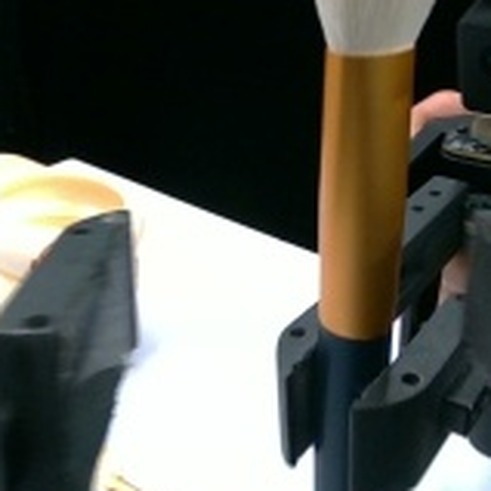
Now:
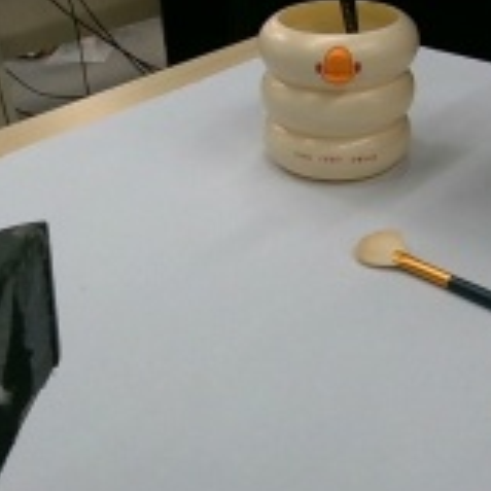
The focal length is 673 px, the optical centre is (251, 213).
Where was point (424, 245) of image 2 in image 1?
[138, 466]
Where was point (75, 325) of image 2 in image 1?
out of view
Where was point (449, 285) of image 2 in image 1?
out of view
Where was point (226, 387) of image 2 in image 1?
out of view
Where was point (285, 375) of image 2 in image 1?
out of view
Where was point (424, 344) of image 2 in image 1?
out of view
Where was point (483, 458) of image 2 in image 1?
out of view
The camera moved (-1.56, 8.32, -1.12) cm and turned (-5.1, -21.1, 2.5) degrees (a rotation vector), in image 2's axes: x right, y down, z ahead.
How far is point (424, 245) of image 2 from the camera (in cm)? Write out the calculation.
Match in image 1: (138, 466)
Lens distortion: small
Without the rotation = (138, 466) rotated by (5.1, 21.1, -2.5) degrees = (398, 400)
Shift in y = 400 - 245 = 155 px
Pixels from centre = 400 - 213 = 187 px
Depth = (focal length * move down - pixels from centre * move ahead) / shift = (673 * 8.32 - 187 * (-1.12)) / 155 = (5599.36 - (-209.44)) / 155 = 5808.8 / 155 = 37.5 cm
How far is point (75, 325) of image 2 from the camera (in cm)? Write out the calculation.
Match in image 1: out of view, so can't triangulate
Estimated depth ≈ 33.9 cm
